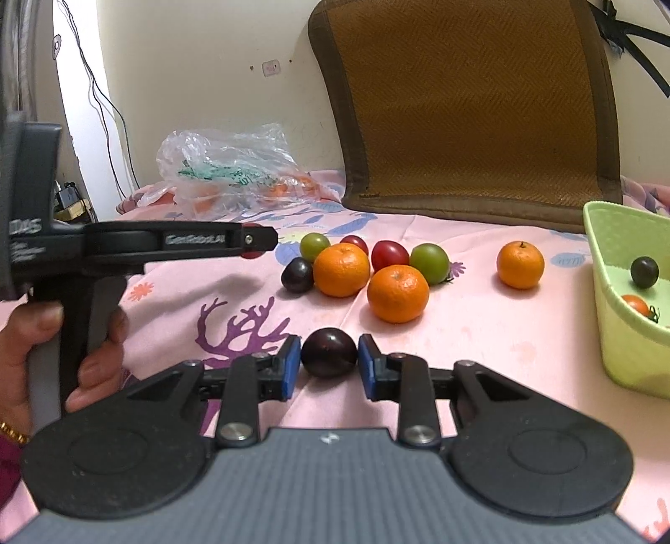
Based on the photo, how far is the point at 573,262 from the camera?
0.207 metres

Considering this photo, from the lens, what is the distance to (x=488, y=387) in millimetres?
75

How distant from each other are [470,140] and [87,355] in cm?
42.6

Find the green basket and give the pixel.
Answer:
[620, 356]

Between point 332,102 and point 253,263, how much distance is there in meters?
0.272

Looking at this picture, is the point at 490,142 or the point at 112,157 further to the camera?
the point at 112,157

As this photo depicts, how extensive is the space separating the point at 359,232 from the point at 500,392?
258 millimetres

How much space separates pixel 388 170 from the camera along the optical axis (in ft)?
1.361

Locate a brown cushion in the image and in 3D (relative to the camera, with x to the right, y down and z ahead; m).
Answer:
(465,105), at (0.168, -0.199, 0.314)

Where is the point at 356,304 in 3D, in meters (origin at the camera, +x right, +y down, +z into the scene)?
(0.020, 0.025, 0.211)

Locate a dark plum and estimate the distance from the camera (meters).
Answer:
(329,352), 0.132 meters

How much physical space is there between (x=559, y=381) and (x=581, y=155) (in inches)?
12.01

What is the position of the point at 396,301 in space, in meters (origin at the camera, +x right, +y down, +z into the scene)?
(0.041, 0.019, 0.179)

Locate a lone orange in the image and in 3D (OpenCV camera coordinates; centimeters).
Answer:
(520, 265), at (13.3, -0.2, 18.5)

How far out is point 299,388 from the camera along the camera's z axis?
0.154m

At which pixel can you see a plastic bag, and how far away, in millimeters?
(226, 168), 428 millimeters

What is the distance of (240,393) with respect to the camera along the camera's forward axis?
0.072m

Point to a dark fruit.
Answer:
[644,272]

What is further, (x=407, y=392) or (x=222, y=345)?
(x=222, y=345)

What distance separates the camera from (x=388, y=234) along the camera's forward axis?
0.985 feet

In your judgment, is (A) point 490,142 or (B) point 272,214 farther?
(B) point 272,214

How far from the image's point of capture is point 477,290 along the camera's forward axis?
0.202m

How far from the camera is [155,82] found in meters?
0.533
